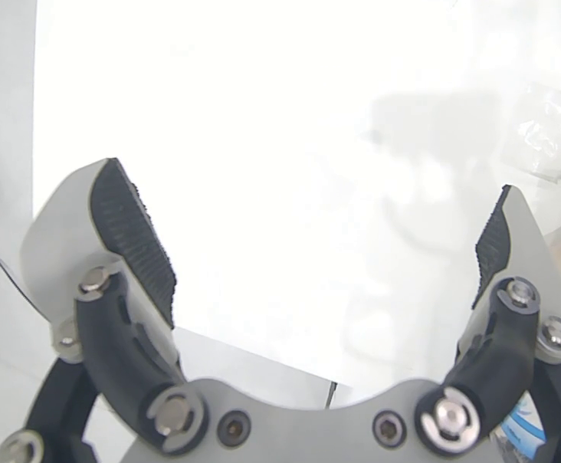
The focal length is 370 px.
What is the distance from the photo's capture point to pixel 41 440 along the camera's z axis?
3.01 inches

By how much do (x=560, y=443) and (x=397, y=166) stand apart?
16.9 cm

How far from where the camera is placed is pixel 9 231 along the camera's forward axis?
1.211m

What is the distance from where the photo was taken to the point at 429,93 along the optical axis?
196mm

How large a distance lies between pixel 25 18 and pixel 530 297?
125.9 centimetres

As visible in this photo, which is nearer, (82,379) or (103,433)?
(82,379)

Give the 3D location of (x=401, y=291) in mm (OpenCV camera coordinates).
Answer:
(83, 41, 253)

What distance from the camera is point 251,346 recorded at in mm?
307

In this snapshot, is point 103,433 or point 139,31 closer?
point 139,31

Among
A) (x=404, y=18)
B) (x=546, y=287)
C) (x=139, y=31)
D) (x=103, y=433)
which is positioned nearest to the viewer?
(x=546, y=287)

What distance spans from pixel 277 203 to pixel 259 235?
0.028 meters

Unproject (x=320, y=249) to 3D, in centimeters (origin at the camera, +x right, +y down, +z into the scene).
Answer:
(2.8, 1.2, 25.6)

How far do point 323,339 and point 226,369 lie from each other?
95.0cm

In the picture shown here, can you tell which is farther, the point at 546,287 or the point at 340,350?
the point at 340,350

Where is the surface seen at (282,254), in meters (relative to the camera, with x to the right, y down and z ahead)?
(0.002, 0.016, 0.266)

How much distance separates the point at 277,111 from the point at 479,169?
0.130 metres

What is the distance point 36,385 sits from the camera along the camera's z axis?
4.843 ft

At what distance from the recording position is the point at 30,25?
922 millimetres

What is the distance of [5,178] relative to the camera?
113.3cm

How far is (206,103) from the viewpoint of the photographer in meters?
0.237

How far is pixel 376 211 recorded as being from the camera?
0.234m

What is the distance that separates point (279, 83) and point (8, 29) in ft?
3.717

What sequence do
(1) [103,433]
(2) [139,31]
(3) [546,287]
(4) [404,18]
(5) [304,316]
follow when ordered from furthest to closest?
(1) [103,433] → (5) [304,316] → (2) [139,31] → (4) [404,18] → (3) [546,287]
